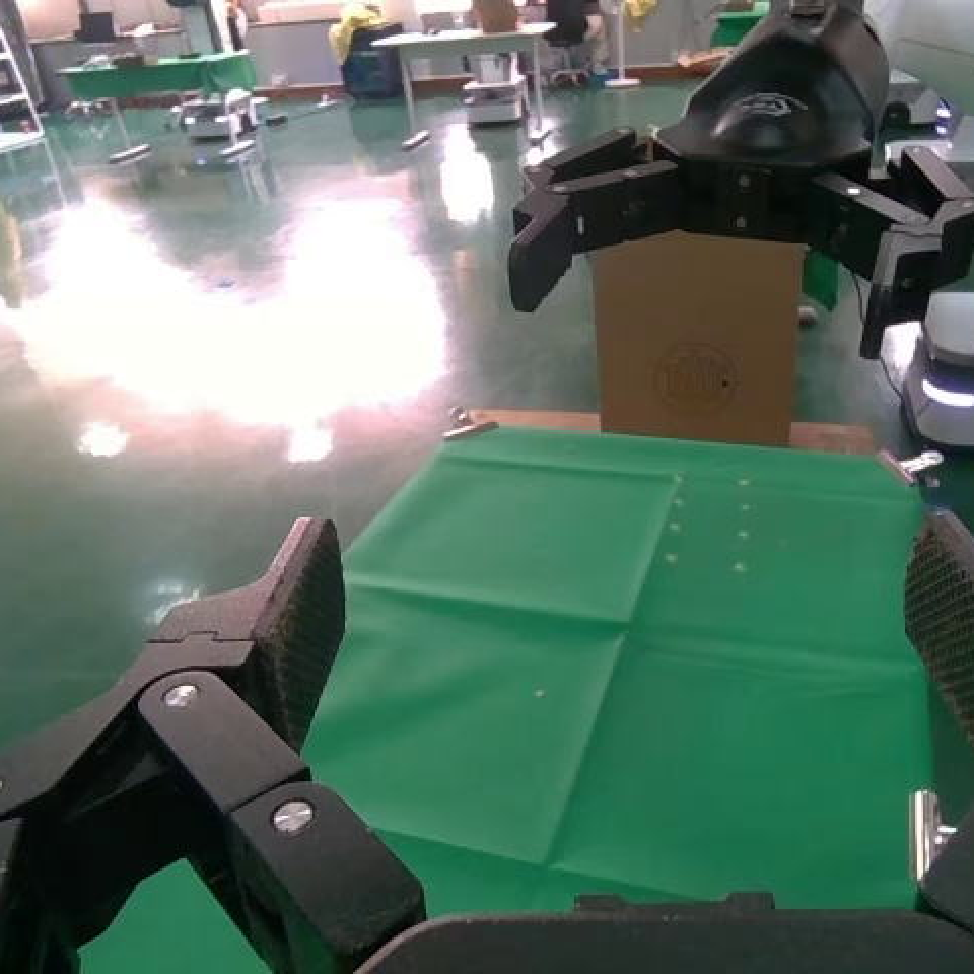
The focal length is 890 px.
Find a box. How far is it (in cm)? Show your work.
Pixel: (692, 293)
Edge pixels: (596, 328), (796, 344)
Size in pixels = √((796 − 596)² + (344 − 328)²) = 201 px
True size ≈ 35.8 cm
Distance from the camera = focal length × true size / size in pixels = 890 × 35.8 / 201 = 158.5 cm
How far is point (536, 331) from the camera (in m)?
2.780
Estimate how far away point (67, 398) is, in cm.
248.5
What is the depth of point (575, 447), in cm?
107.9
